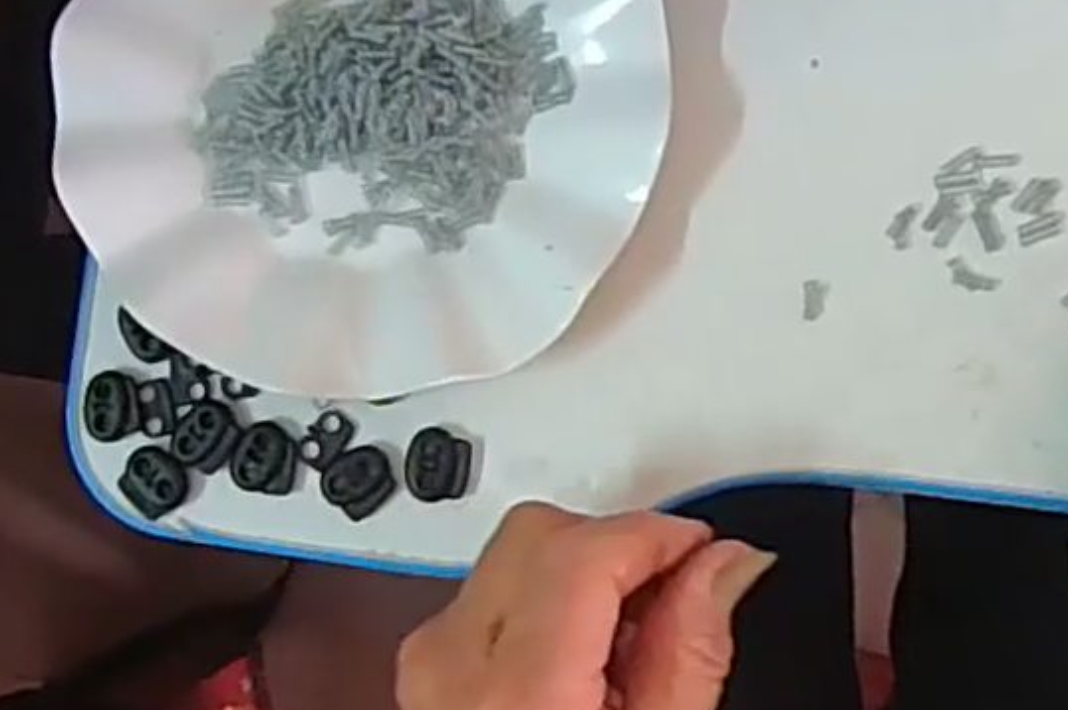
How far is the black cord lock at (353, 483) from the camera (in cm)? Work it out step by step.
Edges: (384, 451), (332, 505)
Physical size: about 2.3 cm
Apparent size = sqrt((384 - 332)^2 + (505 - 451)^2) = 75 px
Focal length: about 1230 px
Distance = focal length * physical size / apparent size = 1230 * 2.3 / 75 = 37.7 cm
